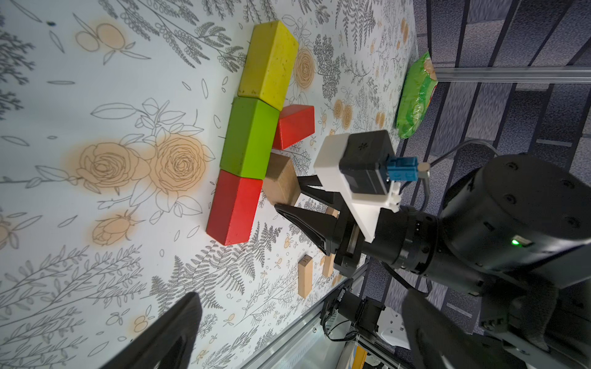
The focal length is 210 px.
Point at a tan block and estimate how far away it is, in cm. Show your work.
Location: (282, 191)
Endpoints: (277, 203), (289, 158)
Apparent size = sqrt((289 - 277)^2 + (203 - 158)^2) = 47 px
Physical size: about 5.0 cm
Depth = focal length * physical size / apparent size = 210 * 5.0 / 47 = 22.3 cm
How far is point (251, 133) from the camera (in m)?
0.169
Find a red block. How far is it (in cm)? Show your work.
Location: (235, 204)
Endpoints: (224, 245), (241, 177)
Apparent size = sqrt((241 - 224)^2 + (245 - 177)^2) = 70 px
Physical size: about 5.6 cm
Depth = focal length * physical size / apparent size = 210 * 5.6 / 70 = 16.8 cm
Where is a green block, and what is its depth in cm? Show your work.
Location: (253, 116)
Endpoints: (226, 133), (272, 142)
Apparent size = sqrt((272 - 226)^2 + (142 - 133)^2) = 47 px
Physical size: about 4.0 cm
Depth = focal length * physical size / apparent size = 210 * 4.0 / 47 = 17.9 cm
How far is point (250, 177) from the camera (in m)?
0.180
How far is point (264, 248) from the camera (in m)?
0.270
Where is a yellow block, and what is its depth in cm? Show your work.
Location: (274, 46)
Endpoints: (246, 57), (292, 69)
Apparent size = sqrt((292 - 246)^2 + (69 - 57)^2) = 48 px
Physical size: about 4.0 cm
Depth = focal length * physical size / apparent size = 210 * 4.0 / 48 = 17.5 cm
